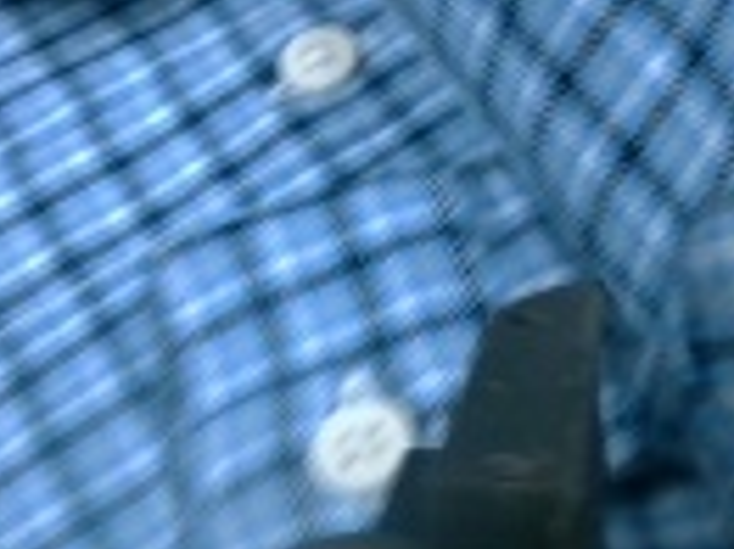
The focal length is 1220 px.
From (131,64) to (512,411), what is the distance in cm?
10.9

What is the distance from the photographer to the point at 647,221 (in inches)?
3.76

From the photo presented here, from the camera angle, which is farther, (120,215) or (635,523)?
(120,215)

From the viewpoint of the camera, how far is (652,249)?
95mm

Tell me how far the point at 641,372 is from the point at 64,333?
7.6cm

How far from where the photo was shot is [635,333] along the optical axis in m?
0.101

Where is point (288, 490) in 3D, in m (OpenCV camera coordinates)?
(-0.006, 0.018, 0.107)

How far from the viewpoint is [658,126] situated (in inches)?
3.76

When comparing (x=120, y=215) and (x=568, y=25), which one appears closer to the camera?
(x=568, y=25)

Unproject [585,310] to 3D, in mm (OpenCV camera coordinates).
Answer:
(17, 3, 95)

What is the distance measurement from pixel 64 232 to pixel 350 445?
0.222 ft

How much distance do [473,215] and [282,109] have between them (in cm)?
4.4

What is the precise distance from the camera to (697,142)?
9.2 cm

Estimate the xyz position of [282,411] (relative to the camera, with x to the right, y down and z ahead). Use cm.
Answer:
(-0.8, 1.4, 13.0)

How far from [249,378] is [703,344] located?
6.0cm

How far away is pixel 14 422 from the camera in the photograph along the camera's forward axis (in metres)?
0.148

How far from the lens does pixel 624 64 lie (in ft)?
0.332

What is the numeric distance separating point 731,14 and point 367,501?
1.90 inches

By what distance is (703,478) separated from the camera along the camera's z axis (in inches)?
3.69

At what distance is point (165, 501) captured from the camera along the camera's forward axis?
5.35 inches
